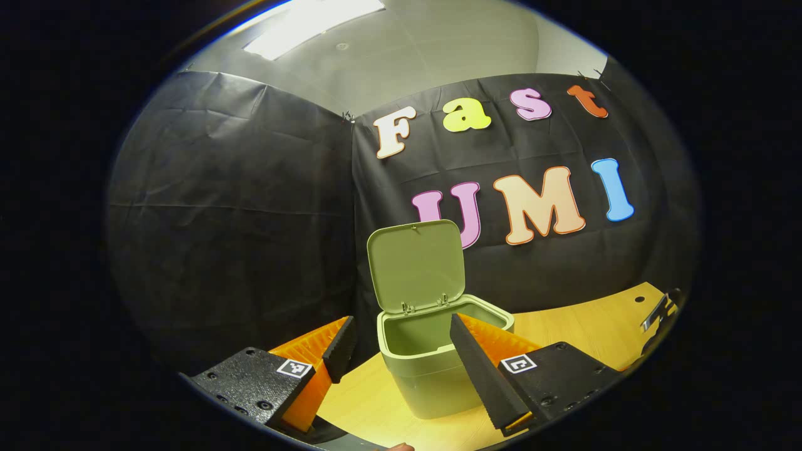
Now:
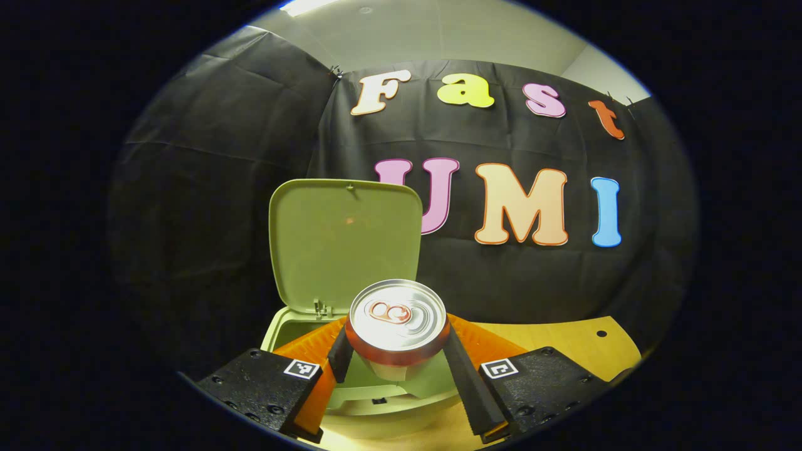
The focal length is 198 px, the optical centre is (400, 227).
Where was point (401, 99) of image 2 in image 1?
[415, 136]
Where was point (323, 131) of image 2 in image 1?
[357, 176]
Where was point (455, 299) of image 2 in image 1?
[504, 296]
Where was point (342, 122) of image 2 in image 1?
[372, 166]
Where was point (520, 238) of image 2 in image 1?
[543, 233]
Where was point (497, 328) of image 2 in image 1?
[543, 314]
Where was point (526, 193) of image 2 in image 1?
[539, 194]
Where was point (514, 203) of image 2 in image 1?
[531, 205]
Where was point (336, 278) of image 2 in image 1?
[416, 285]
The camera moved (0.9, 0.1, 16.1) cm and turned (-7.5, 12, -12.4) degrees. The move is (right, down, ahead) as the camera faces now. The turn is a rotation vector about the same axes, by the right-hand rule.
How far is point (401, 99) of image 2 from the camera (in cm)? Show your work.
In image 1: (415, 136)
Lens distortion: too large to triangulate
Estimated depth: about 73.4 cm
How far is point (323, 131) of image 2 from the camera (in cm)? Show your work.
In image 1: (357, 176)
Lens distortion: too large to triangulate
Estimated depth: about 85.8 cm
